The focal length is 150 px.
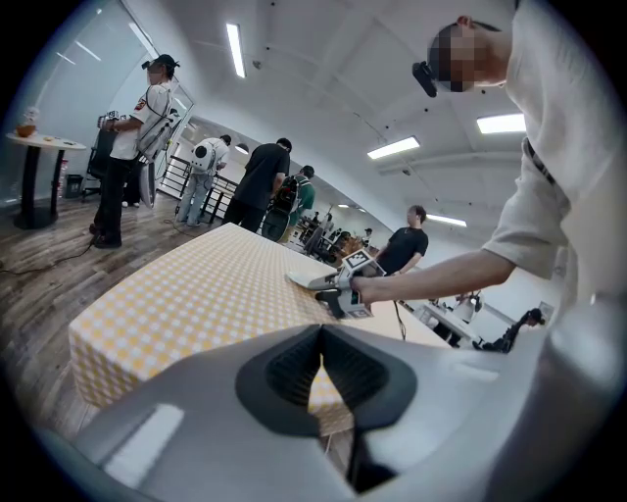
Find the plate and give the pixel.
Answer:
(304,278)

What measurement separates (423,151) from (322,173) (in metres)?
2.454

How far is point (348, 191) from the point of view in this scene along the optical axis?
157.09 inches

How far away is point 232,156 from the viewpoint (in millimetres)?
4015

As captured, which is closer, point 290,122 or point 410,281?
point 410,281

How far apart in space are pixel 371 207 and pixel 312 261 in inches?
164.55

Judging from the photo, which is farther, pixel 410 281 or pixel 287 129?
pixel 287 129

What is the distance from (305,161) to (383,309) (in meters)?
3.738

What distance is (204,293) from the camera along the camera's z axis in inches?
8.70

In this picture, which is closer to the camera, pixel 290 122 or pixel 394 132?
pixel 394 132

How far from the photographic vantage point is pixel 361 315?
0.332m

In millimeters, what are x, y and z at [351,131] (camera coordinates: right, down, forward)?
(870, -2993, 3063)

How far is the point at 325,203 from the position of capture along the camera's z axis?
5262 mm

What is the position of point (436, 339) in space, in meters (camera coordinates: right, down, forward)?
(0.630, 0.466, 0.579)

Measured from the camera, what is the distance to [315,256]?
390.4 cm

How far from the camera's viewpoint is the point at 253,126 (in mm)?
2663

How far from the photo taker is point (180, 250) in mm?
281

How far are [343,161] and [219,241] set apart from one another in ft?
13.471
